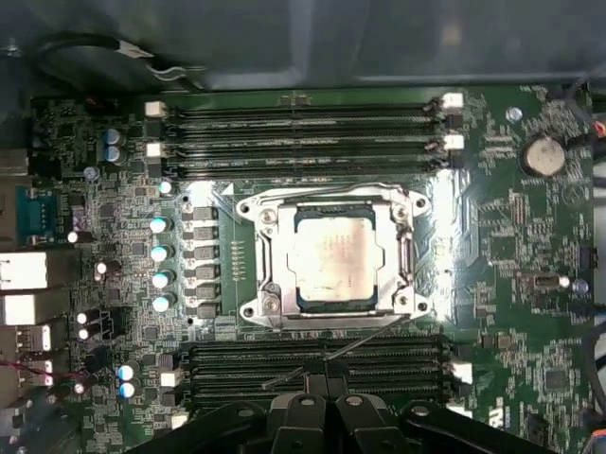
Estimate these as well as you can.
### Find the depth of the green motherboard at 511,285. Give it in millimeters. Roughly is fine.
207

### How much distance separates the camera from the spot at 315,407, in millimeters? Roughly is fine.
109

### Depth to the spot at 79,38, please. Give it in millimeters. Roughly is fine.
144

### Estimate the camera's range to the cpu at 333,258. Give it in millimeters. Roughly is fine.
197

### How far is it from the metal-framed socket at 409,248 over to the cpu at 333,258, in millimeters? Roughly is fine.
41

### How far is the green motherboard at 511,285 to the spot at 79,38, in millimeters? Roughly is fine.
237

### how far is the spot at 315,407 from the spot at 477,391 in real life
Give it in millimeters. Roughly is fine.
143

### Depth reading at the spot at 391,110, in millimeters? Roughly is fine.
202

